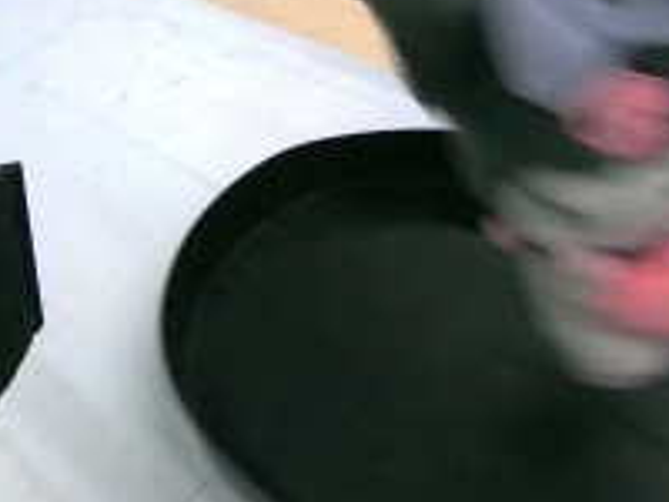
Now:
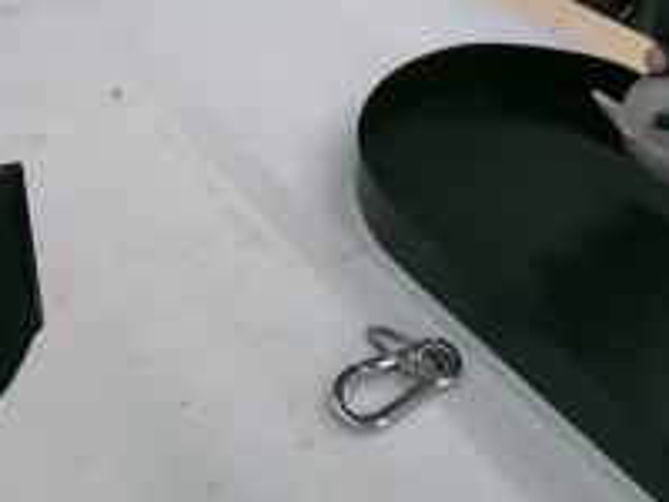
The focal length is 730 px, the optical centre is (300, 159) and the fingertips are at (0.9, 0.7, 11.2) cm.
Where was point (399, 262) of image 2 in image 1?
[249, 501]
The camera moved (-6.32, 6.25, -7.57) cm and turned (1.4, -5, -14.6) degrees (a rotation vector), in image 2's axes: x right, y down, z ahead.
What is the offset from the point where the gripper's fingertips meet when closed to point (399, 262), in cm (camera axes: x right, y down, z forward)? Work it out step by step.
Match in image 1: (249, 501)
Lens distortion: small
Corrected for the turn = (249, 501) rotated by (-1.4, 5, 14.6) degrees = (225, 504)
Shift in y = 504 − 262 = 242 px
Pixels from centre = 504 − 159 = 345 px
Depth = (focal length × move down − pixels from centre × move ahead) ÷ shift = (730 × 6.25 − 345 × (-7.57)) ÷ 242 = (4562.5 − (-2611.65)) ÷ 242 = 7174.15 ÷ 242 = 29.6 cm
Right of the camera = (x − centre x) × depth ÷ focal length = (399 − 300) × 29.6 ÷ 730 = 4.0 cm
Down from the camera = (y − centre y) × depth ÷ focal length = (262 − 159) × 29.6 ÷ 730 = 4.2 cm
Offset = (right, down, depth) − fingertips = (4.0, 4.2, 29.6) − (0.9, 0.7, 11.2) = (3.1, 3.5, 18.4) cm
Between the fingers? no
